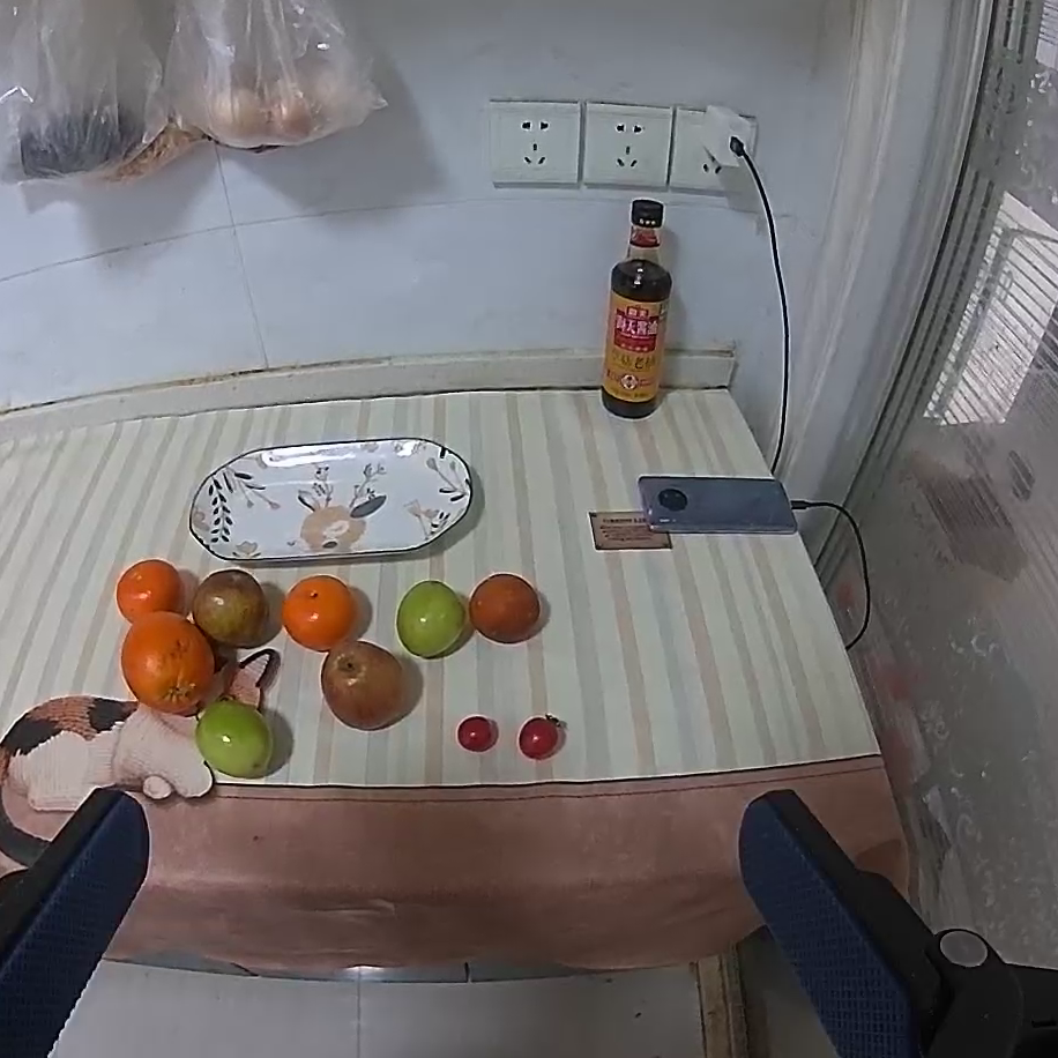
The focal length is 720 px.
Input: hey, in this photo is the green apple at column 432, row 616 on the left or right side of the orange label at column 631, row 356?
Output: left
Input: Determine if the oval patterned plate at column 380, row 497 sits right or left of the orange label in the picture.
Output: left
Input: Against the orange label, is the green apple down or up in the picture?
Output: down
